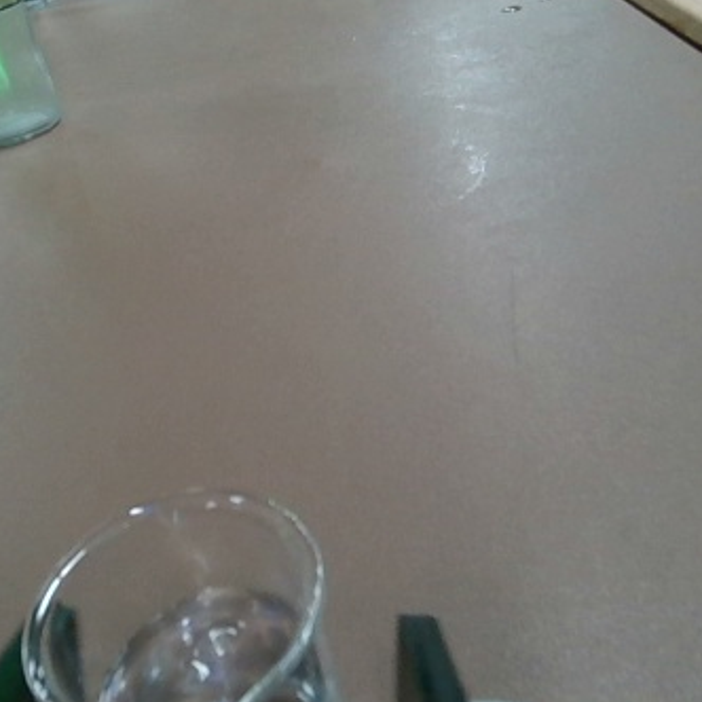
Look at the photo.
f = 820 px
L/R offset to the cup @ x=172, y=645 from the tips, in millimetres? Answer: left: 12
